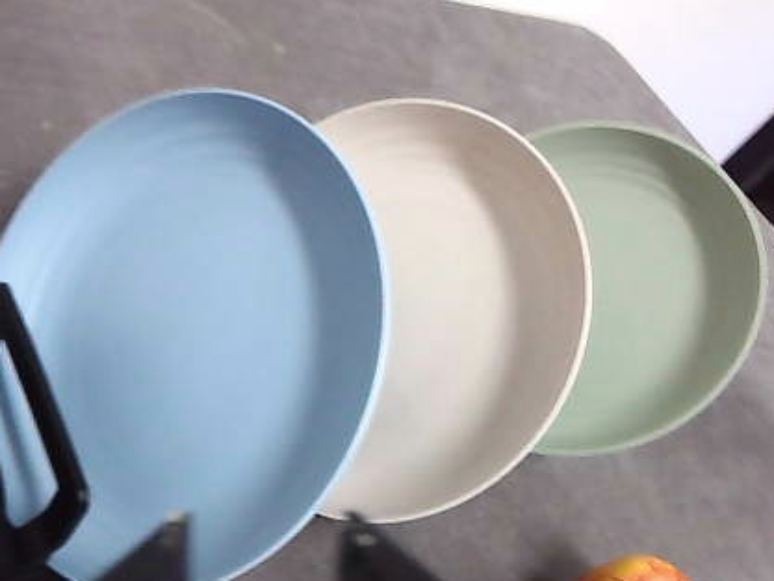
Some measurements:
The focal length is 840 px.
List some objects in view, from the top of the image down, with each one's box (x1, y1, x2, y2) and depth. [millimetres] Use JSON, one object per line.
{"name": "beige plate", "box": [319, 98, 590, 522], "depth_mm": 394}
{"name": "green plate", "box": [531, 123, 767, 455], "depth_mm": 492}

